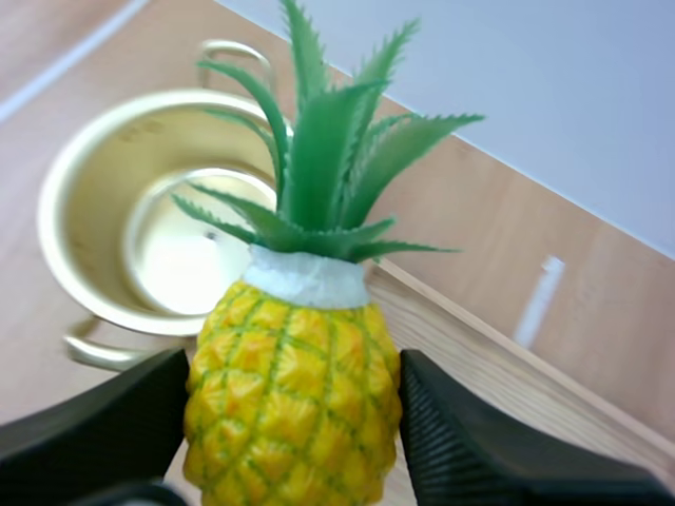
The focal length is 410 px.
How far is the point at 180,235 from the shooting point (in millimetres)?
239

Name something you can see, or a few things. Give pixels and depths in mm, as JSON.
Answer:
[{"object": "pineapple", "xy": [294, 370], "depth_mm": 90}]

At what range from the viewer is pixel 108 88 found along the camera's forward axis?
0.364m

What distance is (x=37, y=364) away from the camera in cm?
27.6

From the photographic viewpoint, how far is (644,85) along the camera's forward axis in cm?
24.8

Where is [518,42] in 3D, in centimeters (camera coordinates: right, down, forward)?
(12.0, -14.4, 27.5)

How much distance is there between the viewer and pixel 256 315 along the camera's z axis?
98 mm

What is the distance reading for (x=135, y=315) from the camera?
0.216m

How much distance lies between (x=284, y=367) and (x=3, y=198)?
0.346 meters

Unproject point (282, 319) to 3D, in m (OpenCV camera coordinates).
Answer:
(-0.014, 0.015, 0.096)

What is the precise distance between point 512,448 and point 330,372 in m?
0.040

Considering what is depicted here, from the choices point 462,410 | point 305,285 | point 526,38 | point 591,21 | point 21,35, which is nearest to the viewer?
point 462,410

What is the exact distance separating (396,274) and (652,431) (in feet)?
0.699

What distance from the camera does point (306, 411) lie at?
87mm

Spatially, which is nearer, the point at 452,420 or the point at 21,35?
the point at 452,420

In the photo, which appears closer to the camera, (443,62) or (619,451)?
(619,451)

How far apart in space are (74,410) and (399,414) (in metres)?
0.074

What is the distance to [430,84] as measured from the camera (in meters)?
0.348
